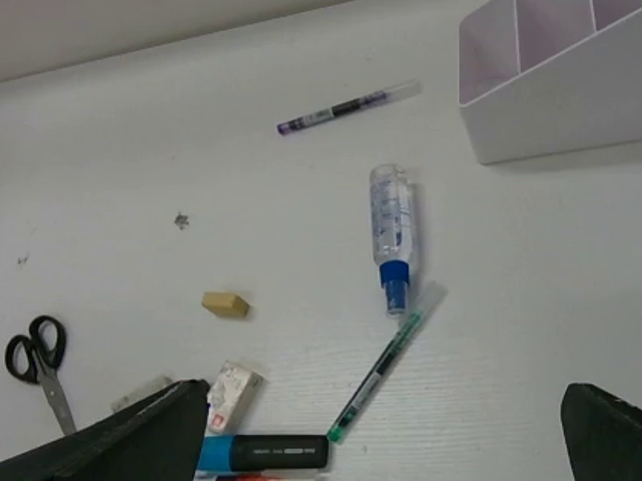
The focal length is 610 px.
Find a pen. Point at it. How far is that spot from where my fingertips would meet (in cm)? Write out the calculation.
Where the fingertips would meet: pixel (380, 396), depth ≈ 14.9 cm
Pen: pixel (432, 297), depth ≈ 46.2 cm
Ahead = object depth - fingertip depth = 46.2 - 14.9 = 31.3 cm
Right of the fingertips ≈ 4.0 cm
Down from the fingertips ≈ -3.1 cm
Distance = sqrt(ahead^2 + right^2 + down^2) = sqrt(31.3^2 + 4.0^2 + (-3.1)^2) = 31.7 cm
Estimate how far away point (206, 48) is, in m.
0.689
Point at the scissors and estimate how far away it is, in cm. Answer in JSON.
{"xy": [33, 348], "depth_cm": 57.1}
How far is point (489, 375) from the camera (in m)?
0.423
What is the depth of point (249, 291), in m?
0.522
